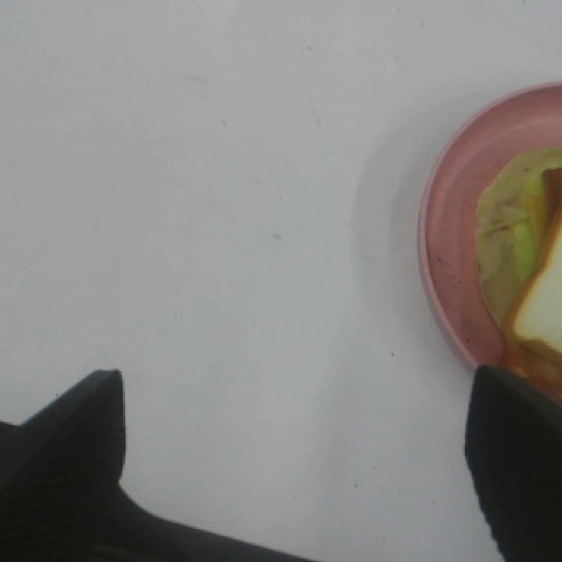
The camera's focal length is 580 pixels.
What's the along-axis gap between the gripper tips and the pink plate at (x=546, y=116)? about 10.6 in
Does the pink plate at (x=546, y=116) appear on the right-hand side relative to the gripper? yep
